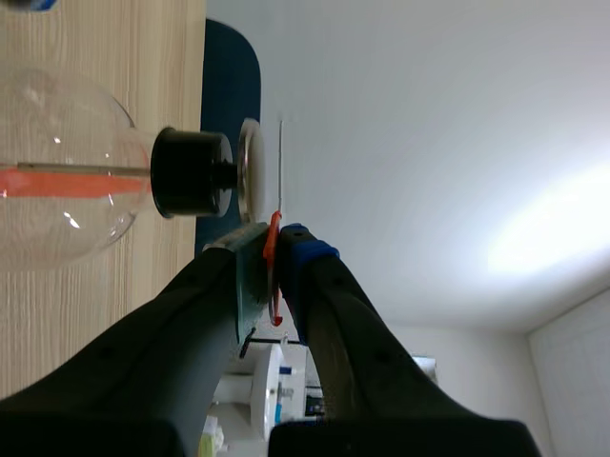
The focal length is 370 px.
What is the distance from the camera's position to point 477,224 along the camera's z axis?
1573mm

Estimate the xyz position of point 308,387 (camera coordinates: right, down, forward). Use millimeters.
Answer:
(-15, 1068, 2465)

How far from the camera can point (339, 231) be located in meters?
1.677

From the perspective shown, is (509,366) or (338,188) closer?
(338,188)

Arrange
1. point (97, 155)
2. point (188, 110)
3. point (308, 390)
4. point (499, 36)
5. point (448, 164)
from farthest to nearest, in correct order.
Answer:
point (308, 390) > point (448, 164) > point (499, 36) > point (188, 110) > point (97, 155)

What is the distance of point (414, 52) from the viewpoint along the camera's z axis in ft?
3.261

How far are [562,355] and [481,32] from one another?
2.099m

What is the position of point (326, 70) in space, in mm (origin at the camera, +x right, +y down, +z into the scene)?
(45, -439, 1050)

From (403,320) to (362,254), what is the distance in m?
0.897

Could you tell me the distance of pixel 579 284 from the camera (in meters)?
1.937

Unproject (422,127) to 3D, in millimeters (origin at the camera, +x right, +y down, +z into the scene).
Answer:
(357, -316, 1184)

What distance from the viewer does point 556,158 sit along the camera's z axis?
1.251m

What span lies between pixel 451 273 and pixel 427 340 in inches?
32.29

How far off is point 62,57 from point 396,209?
137.9 centimetres

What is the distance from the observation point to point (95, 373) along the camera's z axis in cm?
5.8

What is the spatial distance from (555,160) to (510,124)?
0.830 feet

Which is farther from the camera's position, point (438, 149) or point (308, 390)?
point (308, 390)

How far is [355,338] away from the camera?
0.071 m

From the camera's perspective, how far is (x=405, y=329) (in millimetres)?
2579

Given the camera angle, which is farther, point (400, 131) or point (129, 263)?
point (400, 131)

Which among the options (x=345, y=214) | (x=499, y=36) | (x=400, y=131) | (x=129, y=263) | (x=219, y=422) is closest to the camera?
(x=129, y=263)

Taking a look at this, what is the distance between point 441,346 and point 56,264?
8.633 ft

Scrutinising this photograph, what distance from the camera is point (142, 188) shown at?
156 mm
